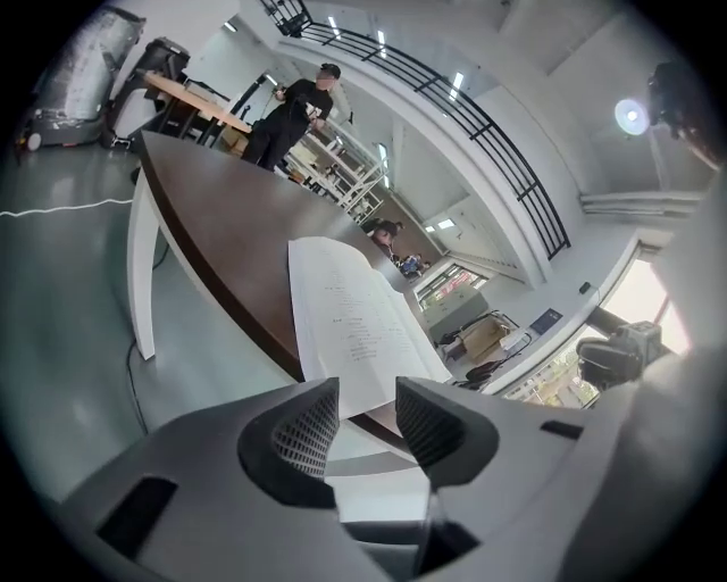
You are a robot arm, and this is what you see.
Q: From this vantage point, how far off is the book at 351,324 (cm)? Answer in JSON.
A: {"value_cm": 18.1}
Q: Measured from the camera, is point 520,246 farther than point 391,317? Answer in JSON.
A: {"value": true}
Q: distance from camera to point 369,356 (cm)? Answer in JSON.
A: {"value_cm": 16.1}
Q: Tell me the distance from the camera to point 394,343. Report lengths in cm. Answer in JSON.
A: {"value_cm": 19.2}
Q: Not the pixel distance, the real one: how far is point 369,356 from the book at 351,324 (cm)? Answer in JSON.
A: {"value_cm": 3.9}
Q: In this picture, how far from the camera is point 269,197 (cm)? Answer in JSON.
A: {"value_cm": 30.1}
Q: What's the depth to point 464,197 (cm)? Answer in JSON.
A: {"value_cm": 297.3}
